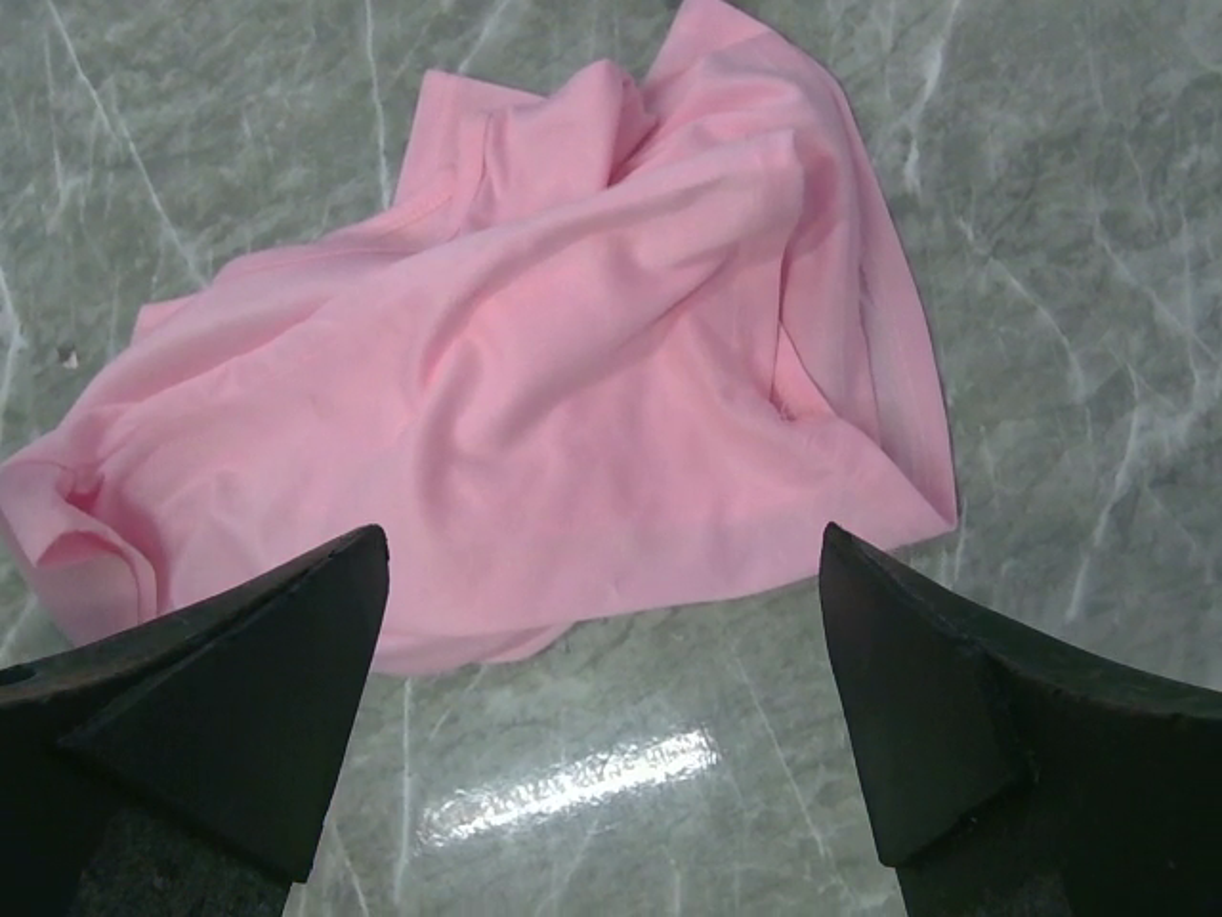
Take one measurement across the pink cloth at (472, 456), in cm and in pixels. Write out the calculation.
Physical span ≈ 22.0 cm
Endpoints: (398, 191), (528, 654)
Span in the image = √((528 − 398)² + (654 − 191)²) = 481 px
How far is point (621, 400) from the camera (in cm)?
29.8
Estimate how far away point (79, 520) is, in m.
0.319
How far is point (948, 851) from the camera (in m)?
0.090
